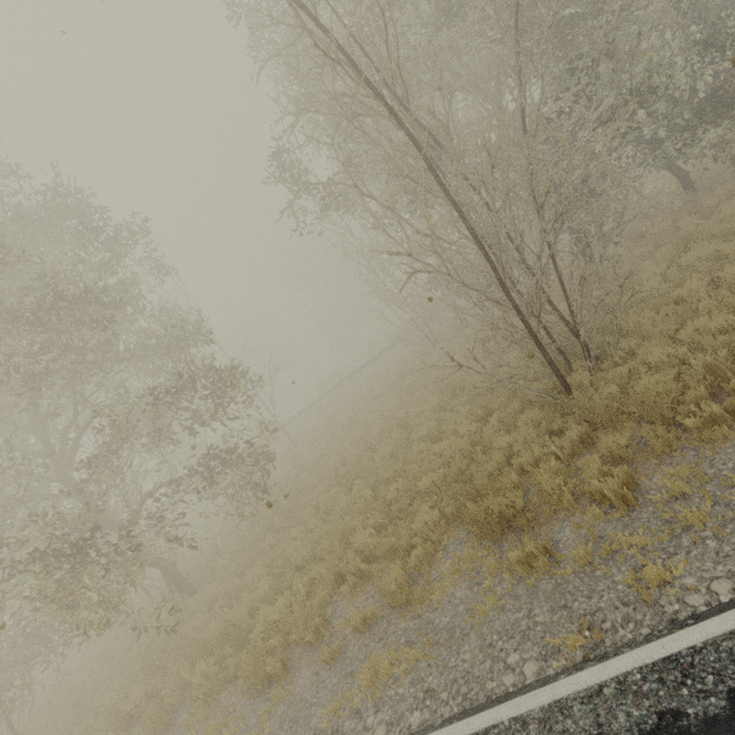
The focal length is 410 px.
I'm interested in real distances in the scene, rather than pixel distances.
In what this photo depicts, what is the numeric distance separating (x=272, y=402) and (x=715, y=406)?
2183 cm

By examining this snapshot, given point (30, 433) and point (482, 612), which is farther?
point (30, 433)

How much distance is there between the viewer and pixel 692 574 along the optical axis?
4094 millimetres

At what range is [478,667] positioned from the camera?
15.5ft

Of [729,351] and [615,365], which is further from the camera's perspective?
[615,365]

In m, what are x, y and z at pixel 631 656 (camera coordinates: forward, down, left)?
(3.68, 2.59, -2.36)

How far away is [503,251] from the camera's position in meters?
7.85

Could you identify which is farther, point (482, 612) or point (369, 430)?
point (369, 430)

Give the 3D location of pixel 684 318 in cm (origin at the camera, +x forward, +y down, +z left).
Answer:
(791, -94, -608)

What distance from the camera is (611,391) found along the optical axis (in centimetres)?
736

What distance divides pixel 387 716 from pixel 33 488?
12615 millimetres

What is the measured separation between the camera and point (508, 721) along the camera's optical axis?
12.7ft

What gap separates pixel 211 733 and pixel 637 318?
11240 mm

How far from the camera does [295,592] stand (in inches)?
358

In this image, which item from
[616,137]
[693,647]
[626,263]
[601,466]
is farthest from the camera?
[626,263]

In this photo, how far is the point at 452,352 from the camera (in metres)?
18.2

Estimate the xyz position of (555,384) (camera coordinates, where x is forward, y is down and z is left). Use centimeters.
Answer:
(919, 40, -419)

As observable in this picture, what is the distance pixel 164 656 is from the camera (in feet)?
33.3

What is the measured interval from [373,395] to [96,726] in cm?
1540

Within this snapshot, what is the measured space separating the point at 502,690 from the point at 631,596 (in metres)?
1.68

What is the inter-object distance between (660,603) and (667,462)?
2.11 meters

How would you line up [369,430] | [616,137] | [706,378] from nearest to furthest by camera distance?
[706,378] < [616,137] < [369,430]
